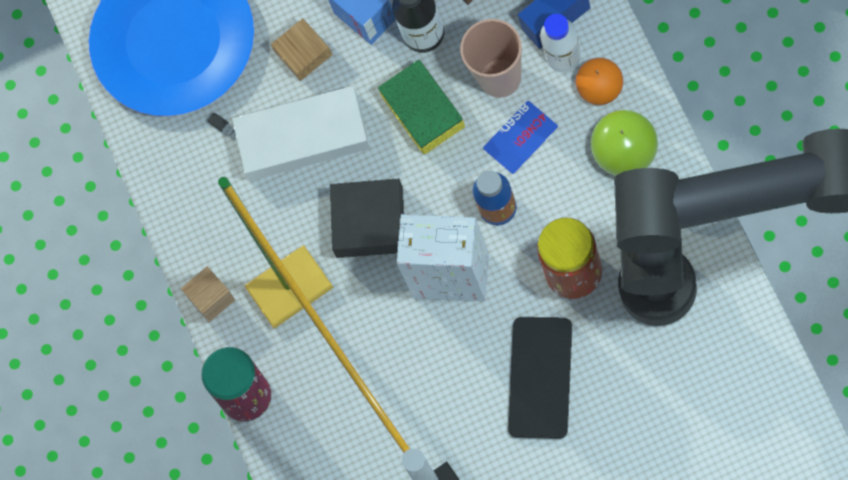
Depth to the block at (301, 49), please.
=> 3.80 m
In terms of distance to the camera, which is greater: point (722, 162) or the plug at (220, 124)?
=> point (722, 162)
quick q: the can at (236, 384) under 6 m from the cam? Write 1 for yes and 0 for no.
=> 1
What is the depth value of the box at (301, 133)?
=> 3.76 m
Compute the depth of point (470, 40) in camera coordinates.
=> 3.71 m
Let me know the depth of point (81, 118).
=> 4.86 m
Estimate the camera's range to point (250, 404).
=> 3.63 m
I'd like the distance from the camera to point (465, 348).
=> 3.69 m
